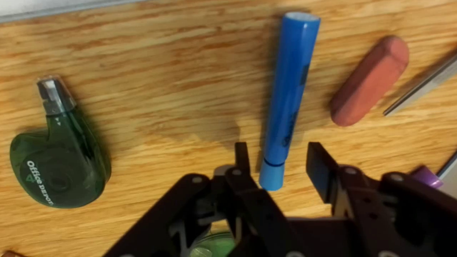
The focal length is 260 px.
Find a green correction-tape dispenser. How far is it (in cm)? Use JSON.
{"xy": [61, 161], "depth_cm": 14.7}
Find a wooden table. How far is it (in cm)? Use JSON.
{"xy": [160, 89], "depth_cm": 14.8}
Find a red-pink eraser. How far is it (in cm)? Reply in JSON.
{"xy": [369, 82], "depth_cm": 14.9}
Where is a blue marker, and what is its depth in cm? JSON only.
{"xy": [291, 89], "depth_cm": 14.0}
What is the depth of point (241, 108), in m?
0.163
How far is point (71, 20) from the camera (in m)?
0.122
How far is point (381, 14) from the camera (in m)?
0.138
